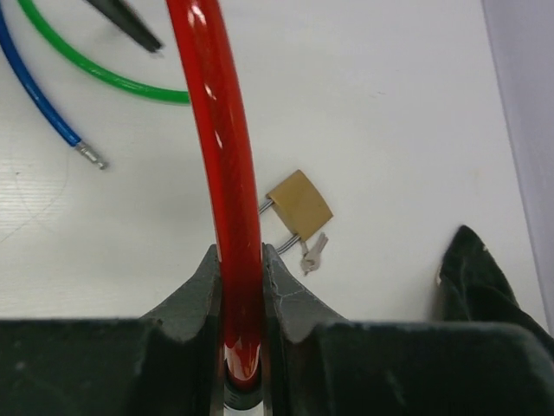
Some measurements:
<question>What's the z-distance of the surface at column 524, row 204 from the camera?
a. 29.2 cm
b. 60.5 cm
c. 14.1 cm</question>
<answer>b. 60.5 cm</answer>
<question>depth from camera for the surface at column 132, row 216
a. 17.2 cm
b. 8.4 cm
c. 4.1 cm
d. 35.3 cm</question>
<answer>d. 35.3 cm</answer>
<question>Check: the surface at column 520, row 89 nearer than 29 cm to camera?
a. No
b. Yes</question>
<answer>a. No</answer>
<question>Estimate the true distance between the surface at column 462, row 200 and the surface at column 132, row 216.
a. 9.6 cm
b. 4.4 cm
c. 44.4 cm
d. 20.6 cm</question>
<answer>c. 44.4 cm</answer>
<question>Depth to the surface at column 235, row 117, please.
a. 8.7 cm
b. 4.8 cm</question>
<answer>a. 8.7 cm</answer>
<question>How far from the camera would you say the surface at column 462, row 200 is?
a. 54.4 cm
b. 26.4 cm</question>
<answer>a. 54.4 cm</answer>
